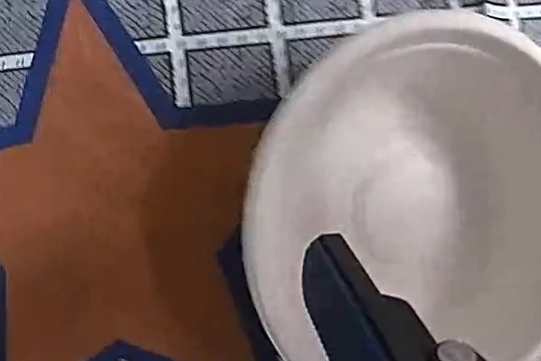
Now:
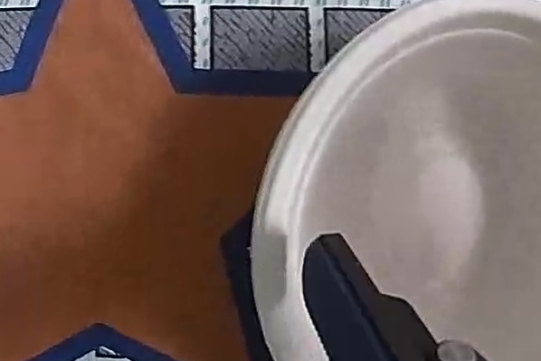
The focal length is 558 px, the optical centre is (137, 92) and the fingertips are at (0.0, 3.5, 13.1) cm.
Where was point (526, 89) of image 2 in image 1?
[473, 90]
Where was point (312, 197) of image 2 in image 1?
[292, 208]
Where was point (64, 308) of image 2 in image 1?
[84, 331]
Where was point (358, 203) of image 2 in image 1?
[336, 208]
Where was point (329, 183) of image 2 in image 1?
[307, 194]
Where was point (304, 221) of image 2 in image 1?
[287, 231]
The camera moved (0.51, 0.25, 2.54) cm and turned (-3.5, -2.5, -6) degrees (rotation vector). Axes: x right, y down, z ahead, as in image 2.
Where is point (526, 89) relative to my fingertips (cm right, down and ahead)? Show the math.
Same point in image 1: (473, 90)
Lens distortion: too large to triangulate
Depth ≈ 14.5 cm
Right of the camera ≈ 12.3 cm
Down from the camera ≈ -0.1 cm
From the fingertips = (right, down, depth) − fingertips = (12.3, -0.1, 14.5) − (0.0, 3.5, 13.1) = (12.3, -3.6, 1.4) cm
Is that point where the fingertips would close? no
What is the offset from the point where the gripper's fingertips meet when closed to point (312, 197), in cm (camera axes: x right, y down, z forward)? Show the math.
Same point in image 1: (292, 208)
Lens distortion: small
With the camera's turn undone = (292, 208) rotated by (3.5, 2.5, 6) degrees = (305, 191)
Disparity in x = 305 − 312 = -7 px, too small to triangulate
Depth ≈ 14.5 cm
Right of the camera ≈ 4.8 cm
Down from the camera ≈ 2.9 cm
From the fingertips = (right, down, depth) − fingertips = (4.8, 2.9, 14.5) − (0.0, 3.5, 13.1) = (4.8, -0.6, 1.4) cm
Is that point where the fingertips would close? no
